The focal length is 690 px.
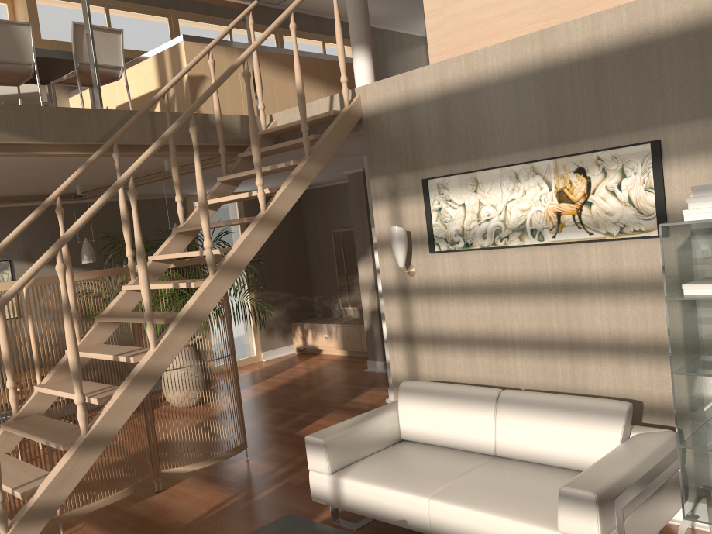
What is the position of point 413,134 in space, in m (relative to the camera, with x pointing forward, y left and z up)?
(4.53, -0.38, 0.87)

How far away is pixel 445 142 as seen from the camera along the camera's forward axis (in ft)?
14.3

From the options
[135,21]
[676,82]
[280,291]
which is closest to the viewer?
[676,82]

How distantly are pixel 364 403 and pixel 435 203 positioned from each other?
9.65 feet

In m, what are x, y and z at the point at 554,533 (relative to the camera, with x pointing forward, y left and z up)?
(2.86, -0.83, -1.12)

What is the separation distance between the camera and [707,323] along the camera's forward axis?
10.2 ft

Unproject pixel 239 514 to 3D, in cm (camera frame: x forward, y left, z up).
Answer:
(437, 75, -158)

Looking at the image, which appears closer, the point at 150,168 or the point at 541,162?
the point at 541,162

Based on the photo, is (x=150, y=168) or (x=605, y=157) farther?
(x=150, y=168)

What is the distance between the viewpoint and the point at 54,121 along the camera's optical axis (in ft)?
14.3

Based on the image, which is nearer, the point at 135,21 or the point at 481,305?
the point at 481,305

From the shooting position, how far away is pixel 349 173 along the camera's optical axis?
813 cm

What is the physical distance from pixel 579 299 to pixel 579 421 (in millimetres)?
738

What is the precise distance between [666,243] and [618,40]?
4.03 feet

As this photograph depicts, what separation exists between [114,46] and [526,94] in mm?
3365

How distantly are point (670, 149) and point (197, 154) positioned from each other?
8.20ft

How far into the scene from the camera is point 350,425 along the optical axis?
4026 mm

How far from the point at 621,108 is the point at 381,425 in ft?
7.34

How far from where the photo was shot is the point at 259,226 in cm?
415

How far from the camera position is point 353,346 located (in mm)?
9165

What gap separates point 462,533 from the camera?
3196 mm

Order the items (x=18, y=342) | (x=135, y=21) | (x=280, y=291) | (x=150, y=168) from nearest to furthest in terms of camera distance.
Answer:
(x=18, y=342)
(x=150, y=168)
(x=135, y=21)
(x=280, y=291)

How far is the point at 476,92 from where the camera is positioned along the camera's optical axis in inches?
164
